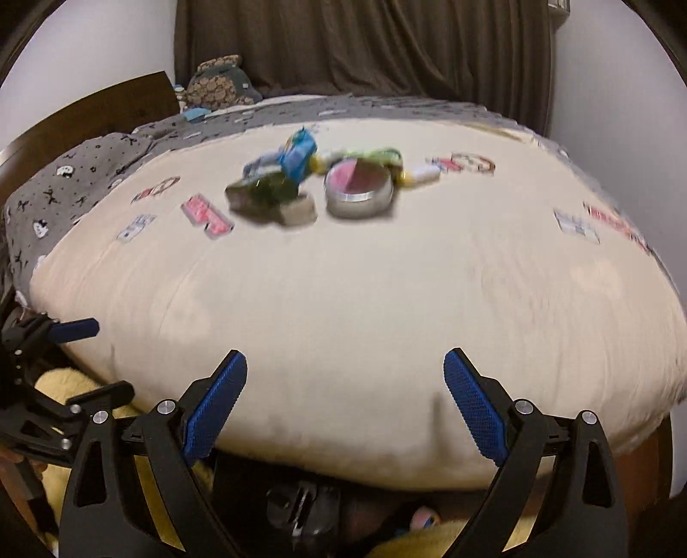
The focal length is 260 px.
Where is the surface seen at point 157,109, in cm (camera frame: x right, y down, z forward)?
(-115.8, -108.3, 107.6)

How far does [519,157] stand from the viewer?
38.3 cm

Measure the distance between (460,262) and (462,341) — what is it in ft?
0.240

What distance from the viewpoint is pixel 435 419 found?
5.09 inches

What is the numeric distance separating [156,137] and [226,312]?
1.280 meters

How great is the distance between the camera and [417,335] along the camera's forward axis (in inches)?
6.12

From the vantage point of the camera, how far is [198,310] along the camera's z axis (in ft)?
0.603

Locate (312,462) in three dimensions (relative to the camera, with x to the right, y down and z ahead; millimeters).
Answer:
(-17, 105, 128)

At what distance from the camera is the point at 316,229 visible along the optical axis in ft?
0.797

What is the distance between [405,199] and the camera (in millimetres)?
271

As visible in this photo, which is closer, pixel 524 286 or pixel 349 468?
pixel 349 468

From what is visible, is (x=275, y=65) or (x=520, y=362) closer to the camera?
(x=520, y=362)

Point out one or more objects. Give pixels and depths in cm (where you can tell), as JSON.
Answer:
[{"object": "wooden headboard", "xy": [86, 116]}, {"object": "dark curtain", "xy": [365, 47]}, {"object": "plush toy", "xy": [219, 86], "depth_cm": 122.4}]

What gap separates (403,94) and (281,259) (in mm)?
1515

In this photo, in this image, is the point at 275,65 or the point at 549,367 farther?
the point at 275,65

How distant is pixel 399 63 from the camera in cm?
109.5

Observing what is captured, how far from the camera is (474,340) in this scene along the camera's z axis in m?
0.147

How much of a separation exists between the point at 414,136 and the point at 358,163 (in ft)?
0.977
